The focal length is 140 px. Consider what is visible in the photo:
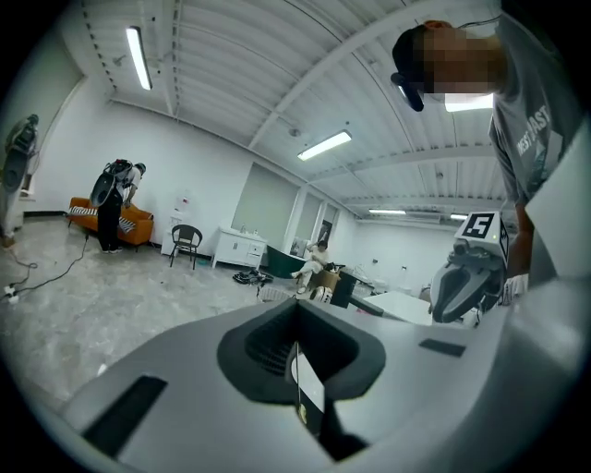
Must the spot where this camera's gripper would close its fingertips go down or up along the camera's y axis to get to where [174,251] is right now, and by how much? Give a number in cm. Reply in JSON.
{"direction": "down", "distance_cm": 24.4}

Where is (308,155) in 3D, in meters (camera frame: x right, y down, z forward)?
(0.253, -1.429, 2.362)

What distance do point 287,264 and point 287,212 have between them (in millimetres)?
1512

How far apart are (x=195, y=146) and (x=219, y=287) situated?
2873 millimetres

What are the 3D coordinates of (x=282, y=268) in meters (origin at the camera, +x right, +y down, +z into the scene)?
(-0.301, 0.814, 3.135)

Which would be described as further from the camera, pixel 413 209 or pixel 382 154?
pixel 413 209

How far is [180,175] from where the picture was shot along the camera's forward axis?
2244 mm

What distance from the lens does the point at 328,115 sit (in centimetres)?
165.1

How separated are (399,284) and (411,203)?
2651 millimetres

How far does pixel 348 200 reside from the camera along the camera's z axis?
14.885 feet

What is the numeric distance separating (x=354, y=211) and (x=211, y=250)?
4.950 metres

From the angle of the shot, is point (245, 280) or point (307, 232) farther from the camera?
point (307, 232)

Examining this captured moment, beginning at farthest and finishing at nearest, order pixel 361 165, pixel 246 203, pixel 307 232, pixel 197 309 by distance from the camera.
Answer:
pixel 307 232, pixel 246 203, pixel 361 165, pixel 197 309

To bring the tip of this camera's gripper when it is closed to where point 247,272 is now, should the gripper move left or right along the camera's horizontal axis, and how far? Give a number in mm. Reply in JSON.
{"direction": "left", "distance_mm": 953}

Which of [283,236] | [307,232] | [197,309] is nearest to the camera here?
[197,309]

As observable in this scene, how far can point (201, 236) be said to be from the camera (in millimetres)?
2251

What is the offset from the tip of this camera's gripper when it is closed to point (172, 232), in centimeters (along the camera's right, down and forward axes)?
(-204.7, -6.6, 175.8)

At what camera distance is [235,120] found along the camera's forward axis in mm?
2162

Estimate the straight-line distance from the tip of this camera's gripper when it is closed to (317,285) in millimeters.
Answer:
3450

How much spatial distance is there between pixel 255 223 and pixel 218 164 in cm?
161.0

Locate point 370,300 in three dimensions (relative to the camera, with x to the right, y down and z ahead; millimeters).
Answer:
(807, 724, 1294)

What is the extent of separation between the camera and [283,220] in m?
3.874

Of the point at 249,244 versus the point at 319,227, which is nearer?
the point at 249,244

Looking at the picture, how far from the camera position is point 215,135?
247.9cm

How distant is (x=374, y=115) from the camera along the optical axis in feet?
4.560

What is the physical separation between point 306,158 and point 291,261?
225.4cm

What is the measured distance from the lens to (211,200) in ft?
8.806
